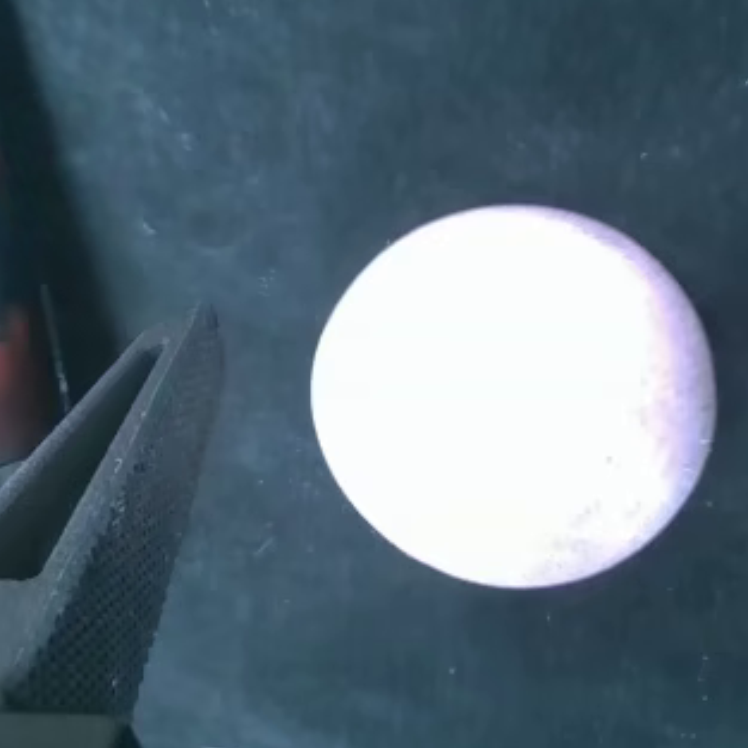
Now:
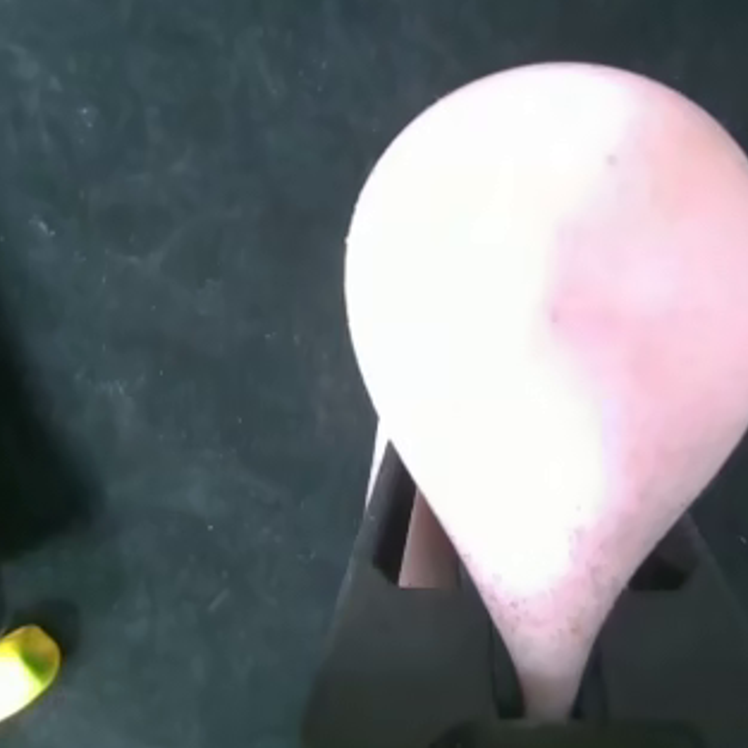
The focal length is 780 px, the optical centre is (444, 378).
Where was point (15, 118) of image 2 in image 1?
[133, 141]
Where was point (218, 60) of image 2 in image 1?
[286, 100]
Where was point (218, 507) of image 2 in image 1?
[268, 462]
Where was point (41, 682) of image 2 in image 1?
hidden
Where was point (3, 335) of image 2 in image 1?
[108, 311]
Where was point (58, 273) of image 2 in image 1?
[155, 262]
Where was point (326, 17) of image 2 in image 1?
[367, 69]
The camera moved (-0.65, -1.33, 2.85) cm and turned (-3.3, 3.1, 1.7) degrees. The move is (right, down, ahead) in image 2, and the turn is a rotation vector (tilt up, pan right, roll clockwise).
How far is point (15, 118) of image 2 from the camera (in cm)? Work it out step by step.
Match in image 1: (133, 141)
Lens distortion: small
With the camera's turn undone = (133, 141) rotated by (3.3, -3.1, -1.7) degrees = (68, 95)
Shift in x = 68 - 15 = 53 px
Pixels from centre = 68 - 444 = -376 px
Depth = (focal length × move right - pixels from centre × move ahead) / shift = (780 × (-0.65) - (-376) × 2.85) / 53 = (-507 - (-1071.6)) / 53 = 564.6 / 53 = 10.7 cm
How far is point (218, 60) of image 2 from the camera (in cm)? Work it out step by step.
Match in image 1: (286, 100)
Lens distortion: small
With the camera's turn undone = (286, 100) rotated by (3.3, -3.1, -1.7) degrees = (228, 50)
Shift in x = 228 - 218 = 10 px
Pixels from centre = 228 - 444 = -216 px
Depth = (focal length × move right - pixels from centre × move ahead) / shift = (780 × (-0.65) - (-216) × 2.85) / 10 = (-507 - (-615.6)) / 10 = 108.6 / 10 = 10.9 cm
